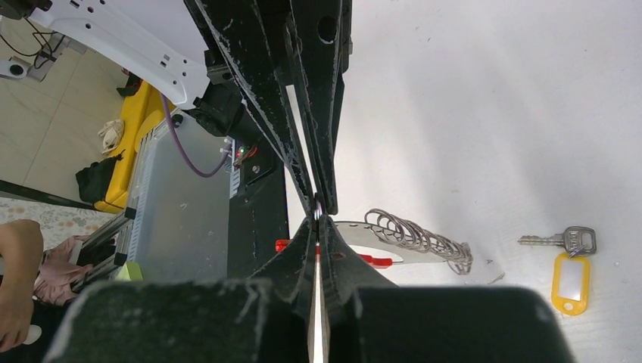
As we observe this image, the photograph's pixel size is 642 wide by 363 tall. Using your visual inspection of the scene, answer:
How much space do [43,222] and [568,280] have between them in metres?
2.698

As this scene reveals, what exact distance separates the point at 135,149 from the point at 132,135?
136mm

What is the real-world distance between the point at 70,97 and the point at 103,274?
7.892 ft

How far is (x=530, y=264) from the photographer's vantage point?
27.5 centimetres

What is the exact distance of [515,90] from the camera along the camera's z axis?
341mm

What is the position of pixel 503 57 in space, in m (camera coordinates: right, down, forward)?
(0.205, -0.144, 0.364)

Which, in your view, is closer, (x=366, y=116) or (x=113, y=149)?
(x=366, y=116)

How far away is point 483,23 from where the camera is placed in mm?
398

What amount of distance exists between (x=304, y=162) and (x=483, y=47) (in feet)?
1.148

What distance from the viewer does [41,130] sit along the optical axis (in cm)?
230.7

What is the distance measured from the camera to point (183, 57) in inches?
18.81

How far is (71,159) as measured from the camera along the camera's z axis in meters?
2.402

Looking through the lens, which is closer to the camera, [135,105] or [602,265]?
[602,265]

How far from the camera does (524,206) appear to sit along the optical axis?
295 millimetres

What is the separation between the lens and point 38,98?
234.0 centimetres

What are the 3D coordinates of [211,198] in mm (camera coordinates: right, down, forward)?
(-213, 26, 633)

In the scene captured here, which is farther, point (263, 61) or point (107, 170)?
point (107, 170)

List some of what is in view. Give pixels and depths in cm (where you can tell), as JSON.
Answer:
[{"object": "single silver key", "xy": [578, 240], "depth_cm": 26.0}, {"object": "yellow tag", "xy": [570, 273], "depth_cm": 25.6}, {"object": "red band", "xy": [375, 261]}]
